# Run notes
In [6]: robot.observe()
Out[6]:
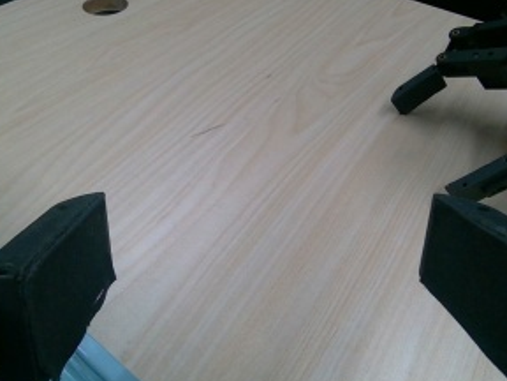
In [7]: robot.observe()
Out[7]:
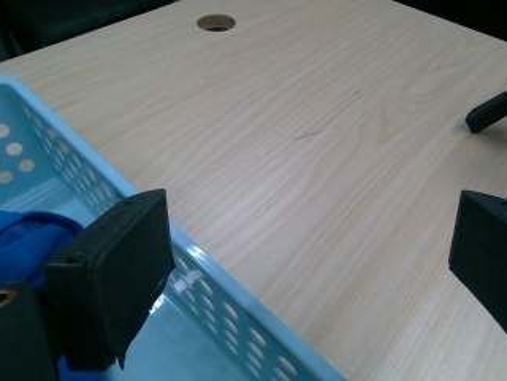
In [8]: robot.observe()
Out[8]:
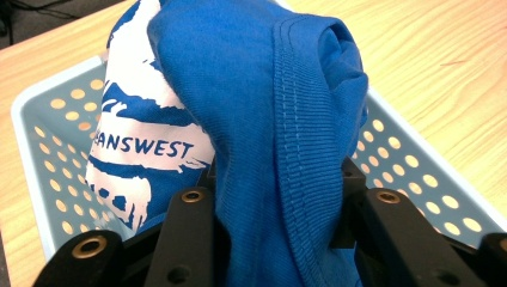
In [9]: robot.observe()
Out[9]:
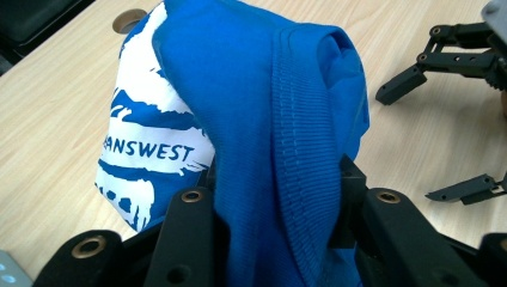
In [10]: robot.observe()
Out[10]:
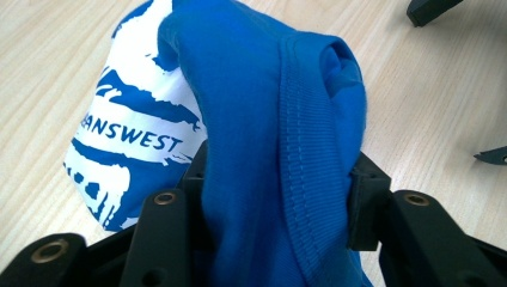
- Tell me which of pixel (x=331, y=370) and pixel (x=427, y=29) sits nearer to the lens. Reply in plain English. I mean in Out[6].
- pixel (x=331, y=370)
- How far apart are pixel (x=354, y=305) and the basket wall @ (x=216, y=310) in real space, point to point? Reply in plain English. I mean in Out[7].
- roughly 99 millimeters
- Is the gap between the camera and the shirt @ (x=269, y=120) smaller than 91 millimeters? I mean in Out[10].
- Yep.
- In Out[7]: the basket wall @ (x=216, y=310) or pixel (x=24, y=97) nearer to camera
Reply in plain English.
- The basket wall @ (x=216, y=310), it seems.
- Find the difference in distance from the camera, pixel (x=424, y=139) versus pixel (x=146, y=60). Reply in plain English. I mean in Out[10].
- Pixel (x=424, y=139) is farther by 30 millimeters.
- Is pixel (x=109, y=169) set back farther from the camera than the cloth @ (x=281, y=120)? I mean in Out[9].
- Yep.
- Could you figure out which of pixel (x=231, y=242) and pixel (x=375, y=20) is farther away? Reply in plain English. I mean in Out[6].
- My answer is pixel (x=375, y=20).
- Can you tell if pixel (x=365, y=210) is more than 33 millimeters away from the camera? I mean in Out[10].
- Yep.
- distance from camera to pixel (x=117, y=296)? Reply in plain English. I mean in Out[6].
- It's 206 millimeters away.
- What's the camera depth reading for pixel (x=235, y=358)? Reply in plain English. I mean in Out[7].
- Looks like 181 millimeters.
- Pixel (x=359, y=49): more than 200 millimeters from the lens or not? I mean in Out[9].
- Yep.
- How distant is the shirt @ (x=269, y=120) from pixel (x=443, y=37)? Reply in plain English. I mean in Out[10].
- ~173 millimeters
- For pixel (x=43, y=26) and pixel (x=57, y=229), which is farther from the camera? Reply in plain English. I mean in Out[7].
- The farther one is pixel (x=43, y=26).
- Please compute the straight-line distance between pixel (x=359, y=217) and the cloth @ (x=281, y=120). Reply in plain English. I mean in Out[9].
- ~38 millimeters
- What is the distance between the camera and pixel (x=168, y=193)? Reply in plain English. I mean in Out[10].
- Approximately 75 millimeters.
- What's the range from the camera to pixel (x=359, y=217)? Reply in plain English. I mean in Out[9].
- Pixel (x=359, y=217) sits about 78 millimeters away.
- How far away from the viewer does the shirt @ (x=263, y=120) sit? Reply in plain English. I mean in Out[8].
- I'd estimate 68 millimeters.
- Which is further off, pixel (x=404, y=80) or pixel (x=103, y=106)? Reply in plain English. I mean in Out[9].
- Looks like pixel (x=103, y=106).
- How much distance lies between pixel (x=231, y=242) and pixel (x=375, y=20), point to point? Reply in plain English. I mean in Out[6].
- 338 millimeters or so.
